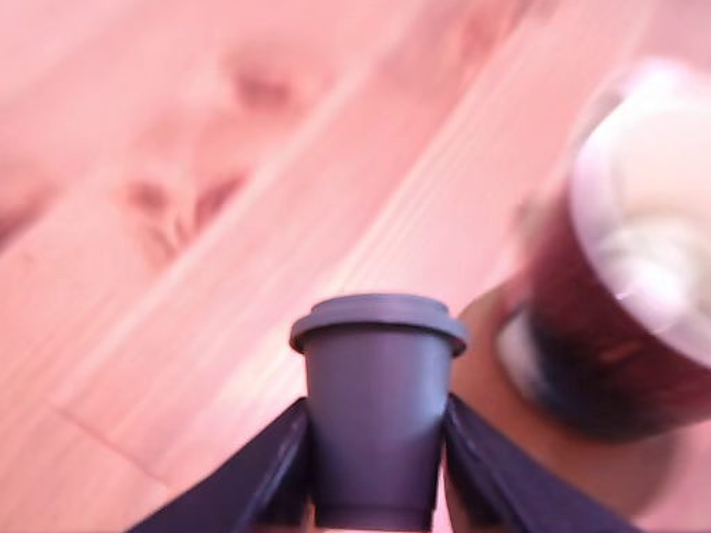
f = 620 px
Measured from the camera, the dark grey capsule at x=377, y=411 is 10.8 centimetres away.
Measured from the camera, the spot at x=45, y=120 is 23.4 centimetres away.
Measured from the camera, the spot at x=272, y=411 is 19.4 centimetres away.
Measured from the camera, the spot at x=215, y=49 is 26.4 centimetres away.
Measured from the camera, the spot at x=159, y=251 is 21.5 centimetres away.
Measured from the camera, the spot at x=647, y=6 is 32.2 centimetres away.
